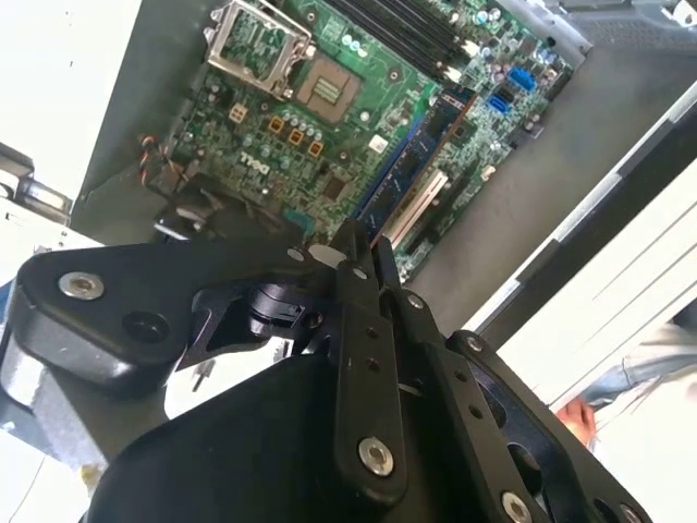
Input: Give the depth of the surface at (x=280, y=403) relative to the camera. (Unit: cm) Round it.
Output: 7 centimeters
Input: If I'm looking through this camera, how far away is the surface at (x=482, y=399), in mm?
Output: 85 millimeters
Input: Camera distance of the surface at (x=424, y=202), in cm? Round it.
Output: 37 centimeters
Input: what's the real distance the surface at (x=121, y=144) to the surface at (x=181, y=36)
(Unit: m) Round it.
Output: 0.08 meters
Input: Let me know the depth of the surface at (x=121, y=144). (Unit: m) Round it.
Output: 0.26 meters
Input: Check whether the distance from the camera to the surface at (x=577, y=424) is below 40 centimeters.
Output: no
